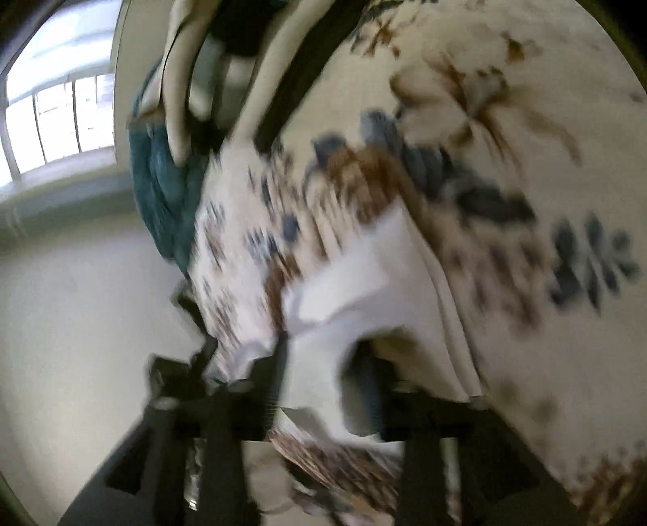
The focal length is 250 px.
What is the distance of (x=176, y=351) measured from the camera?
1671mm

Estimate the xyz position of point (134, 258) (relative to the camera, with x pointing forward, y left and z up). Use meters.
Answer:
(1.818, 1.757, 0.140)

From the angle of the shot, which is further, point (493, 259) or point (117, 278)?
point (117, 278)

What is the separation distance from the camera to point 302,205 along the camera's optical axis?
27.6 cm

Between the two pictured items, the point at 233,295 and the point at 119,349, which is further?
the point at 119,349

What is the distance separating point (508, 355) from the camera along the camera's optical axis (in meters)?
0.13

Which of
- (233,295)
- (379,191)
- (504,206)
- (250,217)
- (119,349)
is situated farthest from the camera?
(119,349)

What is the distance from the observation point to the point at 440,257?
163mm

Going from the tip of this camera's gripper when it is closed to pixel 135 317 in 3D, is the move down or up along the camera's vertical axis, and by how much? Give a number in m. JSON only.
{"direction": "down", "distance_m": 0.331}

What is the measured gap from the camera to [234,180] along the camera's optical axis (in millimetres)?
422

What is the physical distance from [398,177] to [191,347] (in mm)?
2066

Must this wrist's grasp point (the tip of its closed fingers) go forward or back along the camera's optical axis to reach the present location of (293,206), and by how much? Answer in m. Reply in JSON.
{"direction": "forward", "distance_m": 0.161}

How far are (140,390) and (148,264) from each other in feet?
3.75

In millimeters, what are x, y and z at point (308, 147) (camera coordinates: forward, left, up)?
(249, 17, 139)

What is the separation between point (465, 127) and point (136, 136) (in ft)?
3.42

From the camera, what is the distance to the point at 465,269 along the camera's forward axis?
149 millimetres

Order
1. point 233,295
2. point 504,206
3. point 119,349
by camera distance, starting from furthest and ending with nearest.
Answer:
point 119,349, point 233,295, point 504,206

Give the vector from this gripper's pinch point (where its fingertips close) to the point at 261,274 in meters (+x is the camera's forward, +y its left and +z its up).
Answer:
(0.261, 0.100, 0.034)

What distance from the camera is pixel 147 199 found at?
84.1 centimetres

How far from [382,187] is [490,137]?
9.8cm

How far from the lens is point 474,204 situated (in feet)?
0.44

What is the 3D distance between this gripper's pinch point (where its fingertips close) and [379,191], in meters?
0.13

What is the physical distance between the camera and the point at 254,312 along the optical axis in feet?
1.46

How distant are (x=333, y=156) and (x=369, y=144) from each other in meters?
0.05

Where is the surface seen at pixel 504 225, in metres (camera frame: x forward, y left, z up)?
(0.122, -0.111, 0.030)

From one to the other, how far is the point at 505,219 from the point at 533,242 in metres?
0.02

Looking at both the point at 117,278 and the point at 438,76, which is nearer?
the point at 438,76
